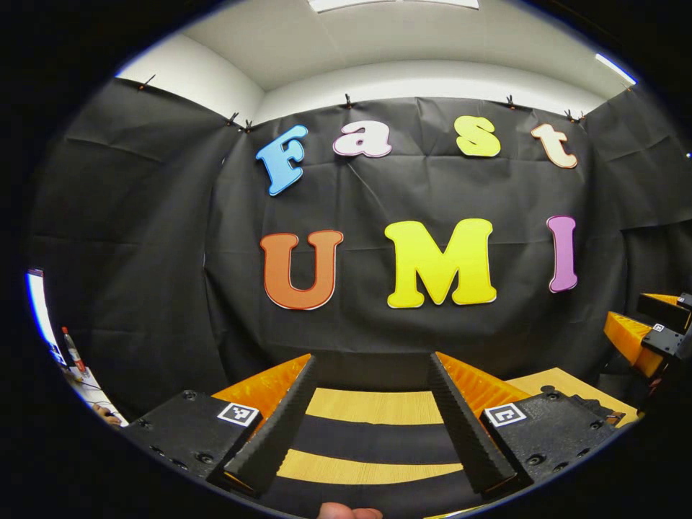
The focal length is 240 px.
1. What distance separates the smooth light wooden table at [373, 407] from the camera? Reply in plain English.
About 521 mm.
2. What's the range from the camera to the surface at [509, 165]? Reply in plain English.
583 mm, roughly.
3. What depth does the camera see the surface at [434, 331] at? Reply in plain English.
The camera is 594 mm from the surface at [434, 331].
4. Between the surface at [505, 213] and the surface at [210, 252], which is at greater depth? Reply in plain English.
The surface at [210, 252].
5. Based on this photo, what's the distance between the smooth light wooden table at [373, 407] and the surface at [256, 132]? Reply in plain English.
It comes to 1350 mm.
